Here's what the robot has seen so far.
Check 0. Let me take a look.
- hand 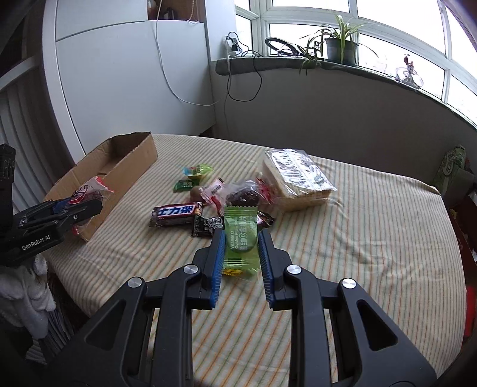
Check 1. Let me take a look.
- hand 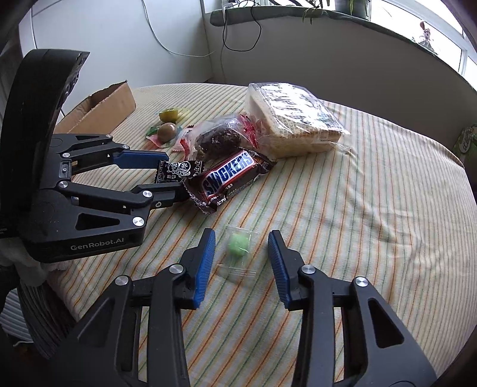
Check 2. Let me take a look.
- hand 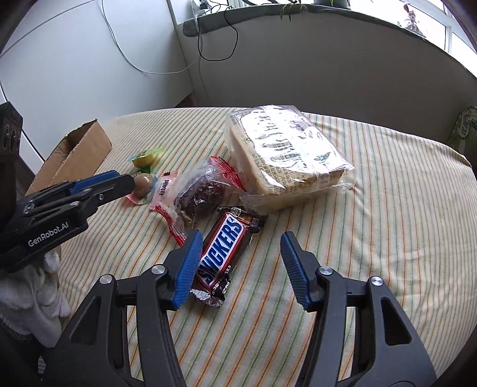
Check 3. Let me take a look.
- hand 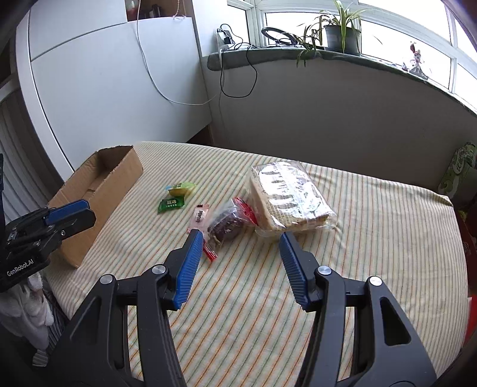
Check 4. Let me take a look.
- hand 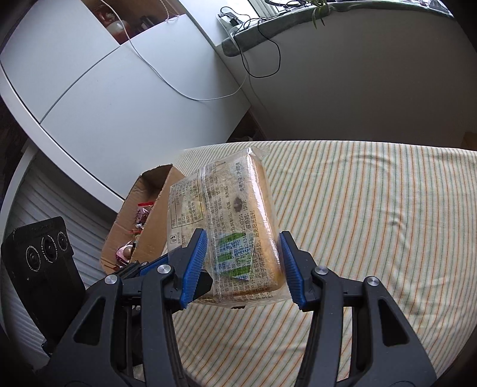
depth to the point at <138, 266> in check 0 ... 19.1cm.
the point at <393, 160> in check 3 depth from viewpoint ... 51.7cm.
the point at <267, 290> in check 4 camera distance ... 9.4cm.
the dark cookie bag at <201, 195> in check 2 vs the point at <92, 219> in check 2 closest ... The dark cookie bag at <201, 195> in check 2.
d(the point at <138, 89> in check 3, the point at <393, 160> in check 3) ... 92.7cm.
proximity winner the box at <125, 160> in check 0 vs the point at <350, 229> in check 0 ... The point at <350, 229> in check 0.
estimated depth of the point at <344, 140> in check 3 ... 58.5cm.
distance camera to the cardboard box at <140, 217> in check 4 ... 37.6cm.
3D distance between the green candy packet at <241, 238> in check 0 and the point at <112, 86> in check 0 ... 52.2cm.
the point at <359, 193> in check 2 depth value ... 14.5cm.
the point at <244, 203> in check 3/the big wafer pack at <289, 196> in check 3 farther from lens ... The point at <244, 203> in check 3.
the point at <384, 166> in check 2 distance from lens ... 15.6cm.
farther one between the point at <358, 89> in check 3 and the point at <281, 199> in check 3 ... The point at <358, 89> in check 3.
